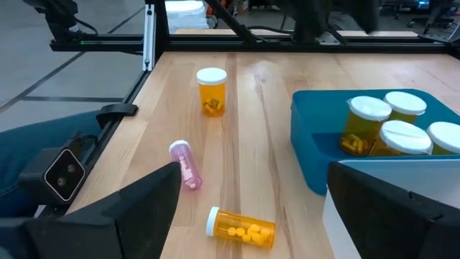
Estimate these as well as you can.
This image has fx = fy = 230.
Q1. Would 'it's to the left of the slim pink bottle at (180, 147)' be a correct hint for locating the white cap at (403, 136) in this photo?
A. no
B. yes
A1. A

Q2. If an outpainting tool extended the scene outward past the white cap at (403, 136), away from the slim pink bottle at (180, 147), which border would grow, left or right?
A. right
B. left
A2. A

